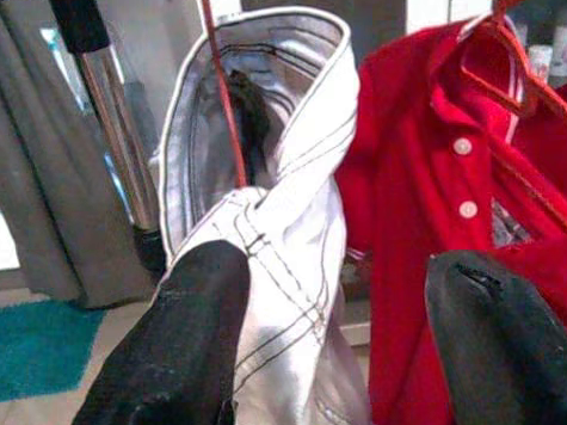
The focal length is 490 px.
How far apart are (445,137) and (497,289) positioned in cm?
26.7

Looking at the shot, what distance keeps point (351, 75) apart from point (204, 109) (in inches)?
4.97

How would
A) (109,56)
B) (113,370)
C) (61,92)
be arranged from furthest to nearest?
(61,92) > (109,56) > (113,370)

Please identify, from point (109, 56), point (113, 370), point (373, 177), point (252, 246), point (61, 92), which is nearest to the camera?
point (113, 370)

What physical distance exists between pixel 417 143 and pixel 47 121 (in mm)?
909

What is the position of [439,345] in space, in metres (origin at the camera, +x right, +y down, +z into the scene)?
(0.031, 0.026, 0.092)

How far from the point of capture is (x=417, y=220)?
37.3 cm

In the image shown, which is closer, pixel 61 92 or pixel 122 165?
pixel 122 165

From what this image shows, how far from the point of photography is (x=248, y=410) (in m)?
0.216

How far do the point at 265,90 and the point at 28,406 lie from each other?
1.108m

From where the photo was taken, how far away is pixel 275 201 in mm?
208

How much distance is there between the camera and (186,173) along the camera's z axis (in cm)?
33.5

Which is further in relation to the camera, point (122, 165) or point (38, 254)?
point (38, 254)

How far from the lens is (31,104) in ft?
3.310

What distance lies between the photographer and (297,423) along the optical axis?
0.681 ft

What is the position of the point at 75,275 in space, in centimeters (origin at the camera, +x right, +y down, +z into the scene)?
(-52.5, 16.0, 124.2)

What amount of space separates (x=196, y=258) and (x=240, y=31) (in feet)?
0.782

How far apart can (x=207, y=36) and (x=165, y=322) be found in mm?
253

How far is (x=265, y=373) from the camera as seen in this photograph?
0.667 ft

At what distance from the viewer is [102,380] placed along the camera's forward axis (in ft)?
0.208

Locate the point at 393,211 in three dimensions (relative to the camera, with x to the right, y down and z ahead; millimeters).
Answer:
(91, 0, 397)

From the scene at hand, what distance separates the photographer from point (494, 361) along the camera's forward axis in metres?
0.070

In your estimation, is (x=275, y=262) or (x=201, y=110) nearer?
(x=275, y=262)
